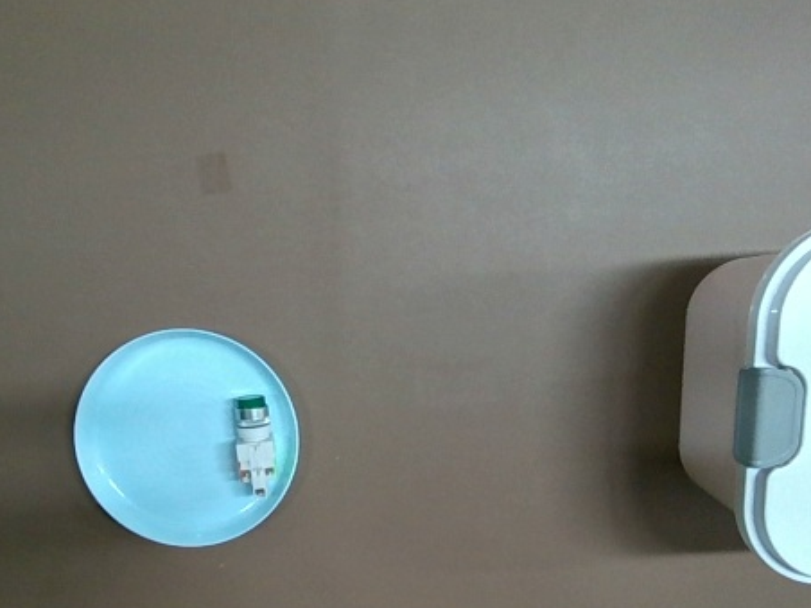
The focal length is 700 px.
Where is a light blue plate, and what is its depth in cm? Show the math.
Pixel: (155, 447)
Opposite edges: (107, 358), (266, 517)
Size in the image = √((266 - 107)² + (517 - 358)²) = 225 px
Real size ≈ 18.5 cm
Depth = focal length × real size / size in the image = 700 × 18.5 / 225 = 57.6 cm
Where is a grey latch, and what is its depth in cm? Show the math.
Pixel: (772, 393)
Opposite edges: (767, 468), (772, 367)
Size in the image = √((772 - 767)² + (468 - 367)²) = 101 px
Real size ≈ 6.4 cm
Depth = focal length × real size / size in the image = 700 × 6.4 / 101 = 44.4 cm
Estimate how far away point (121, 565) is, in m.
0.610
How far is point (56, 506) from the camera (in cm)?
59.8
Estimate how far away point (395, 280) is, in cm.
56.6
